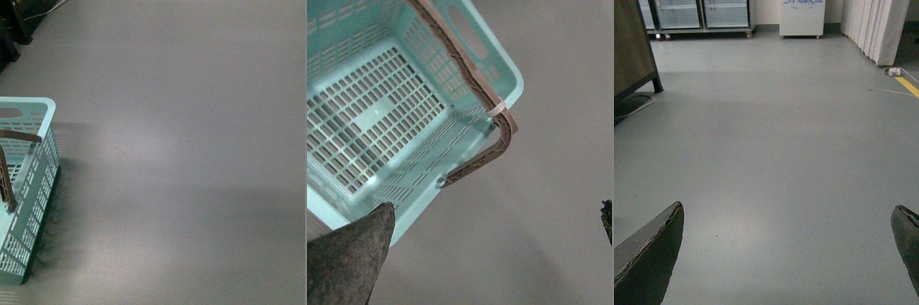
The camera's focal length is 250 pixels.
(1) By how much, and which way, is the basket located at (516,85) off to the side of the gripper? No need to be exact.
Solution: 0.07 m right
(2) How far am I from the handle located at (476,166), measured at the fingertips? No need to be exact.
Solution: 0.19 m
(3) What's the distance to the basket located at (516,85) from the camera position? No need to be exact.
Solution: 0.44 m
